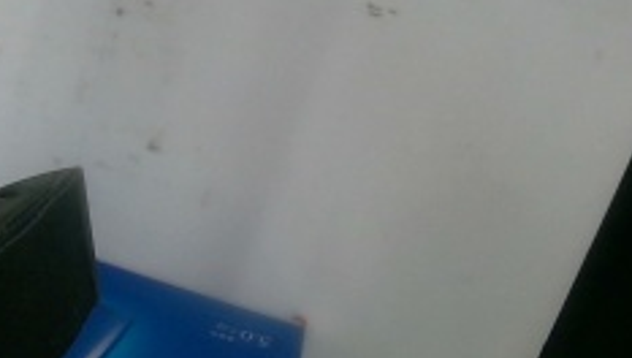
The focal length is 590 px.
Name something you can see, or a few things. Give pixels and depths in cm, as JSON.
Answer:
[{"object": "sheet", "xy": [316, 93], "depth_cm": 32.4}]

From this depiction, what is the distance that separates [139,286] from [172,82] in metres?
0.12

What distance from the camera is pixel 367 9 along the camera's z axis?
12.23 inches

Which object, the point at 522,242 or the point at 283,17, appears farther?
the point at 522,242

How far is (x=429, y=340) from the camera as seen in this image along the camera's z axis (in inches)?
14.36

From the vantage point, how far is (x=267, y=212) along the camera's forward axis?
345mm

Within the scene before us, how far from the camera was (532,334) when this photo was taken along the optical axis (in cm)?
36.2

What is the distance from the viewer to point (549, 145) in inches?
12.93

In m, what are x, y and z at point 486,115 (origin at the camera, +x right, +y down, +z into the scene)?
(0.095, -0.036, 0.325)

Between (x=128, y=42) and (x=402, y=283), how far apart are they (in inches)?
8.25

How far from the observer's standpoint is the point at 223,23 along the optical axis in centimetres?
31.5

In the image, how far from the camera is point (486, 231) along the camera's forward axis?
34.4 cm

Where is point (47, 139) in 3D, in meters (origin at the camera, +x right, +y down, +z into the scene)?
(-0.154, -0.023, 0.338)

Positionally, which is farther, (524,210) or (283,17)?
(524,210)

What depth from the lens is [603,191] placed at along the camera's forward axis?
0.34 meters

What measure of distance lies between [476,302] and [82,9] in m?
0.28

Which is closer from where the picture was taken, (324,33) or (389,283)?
(324,33)

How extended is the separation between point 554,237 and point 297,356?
0.536 feet
